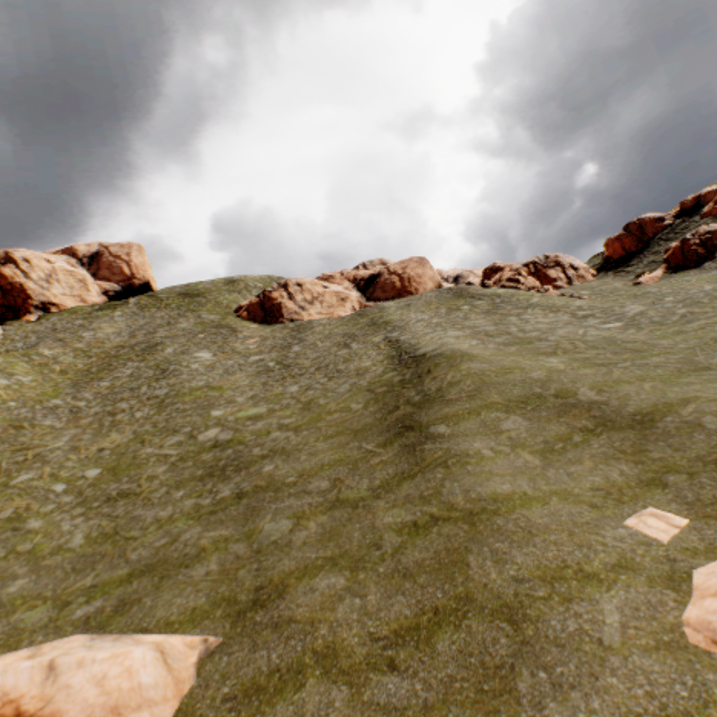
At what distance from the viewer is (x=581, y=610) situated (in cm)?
879

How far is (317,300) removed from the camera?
58.8m

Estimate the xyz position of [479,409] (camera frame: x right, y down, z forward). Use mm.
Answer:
(4775, 1923, 18991)

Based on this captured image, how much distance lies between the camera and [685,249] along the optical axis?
135ft

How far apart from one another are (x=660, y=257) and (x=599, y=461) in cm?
4221

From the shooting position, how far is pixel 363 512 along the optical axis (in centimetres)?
1489

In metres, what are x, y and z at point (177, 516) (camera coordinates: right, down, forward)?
(-6.74, 5.88, 19.73)

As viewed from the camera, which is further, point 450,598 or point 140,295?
point 140,295

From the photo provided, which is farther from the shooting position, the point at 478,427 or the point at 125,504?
the point at 125,504

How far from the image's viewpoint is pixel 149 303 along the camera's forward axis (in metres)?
70.2

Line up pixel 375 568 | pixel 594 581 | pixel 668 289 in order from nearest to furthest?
pixel 594 581 < pixel 375 568 < pixel 668 289

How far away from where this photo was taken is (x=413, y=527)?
1302 cm

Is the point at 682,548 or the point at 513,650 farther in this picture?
the point at 682,548

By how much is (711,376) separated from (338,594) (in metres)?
15.4

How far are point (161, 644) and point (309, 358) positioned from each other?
2830 cm

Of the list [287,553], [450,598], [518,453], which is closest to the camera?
[450,598]

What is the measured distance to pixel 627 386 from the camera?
709 inches

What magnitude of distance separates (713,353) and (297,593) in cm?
1917

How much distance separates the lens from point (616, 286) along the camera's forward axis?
1739 inches

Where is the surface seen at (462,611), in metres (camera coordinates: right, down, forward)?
(2.04, 4.81, 9.67)

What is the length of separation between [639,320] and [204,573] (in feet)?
90.2

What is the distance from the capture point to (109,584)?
54.0ft

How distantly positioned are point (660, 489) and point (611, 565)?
3.61 m
